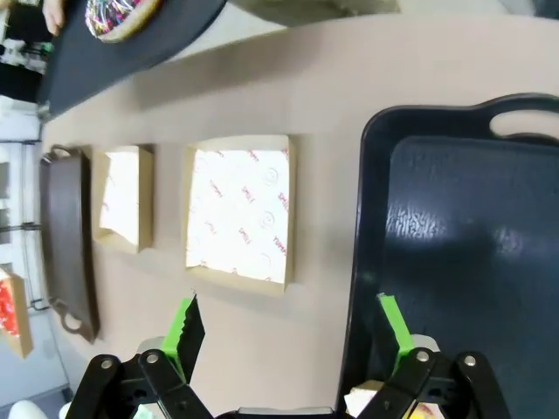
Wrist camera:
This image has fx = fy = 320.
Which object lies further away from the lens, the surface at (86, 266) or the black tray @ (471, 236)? the surface at (86, 266)
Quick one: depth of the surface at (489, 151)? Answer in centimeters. 20.4 cm
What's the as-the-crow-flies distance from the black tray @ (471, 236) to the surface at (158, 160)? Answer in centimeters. 37.0 cm
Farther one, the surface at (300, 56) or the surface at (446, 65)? the surface at (300, 56)
